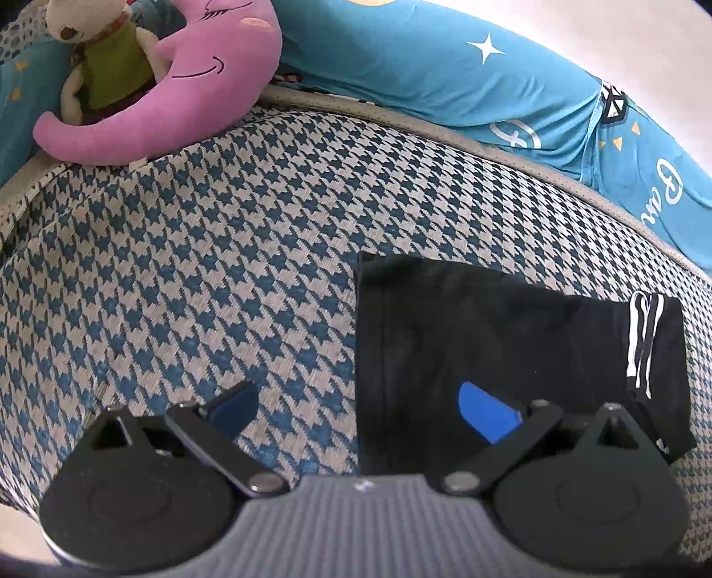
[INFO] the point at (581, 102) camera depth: 32.1 cm
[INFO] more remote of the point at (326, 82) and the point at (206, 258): the point at (326, 82)
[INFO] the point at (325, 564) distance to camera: 4.1 cm
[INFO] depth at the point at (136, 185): 22.7 cm
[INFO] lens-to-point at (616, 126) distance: 32.4 cm
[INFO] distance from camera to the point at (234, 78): 25.1 cm
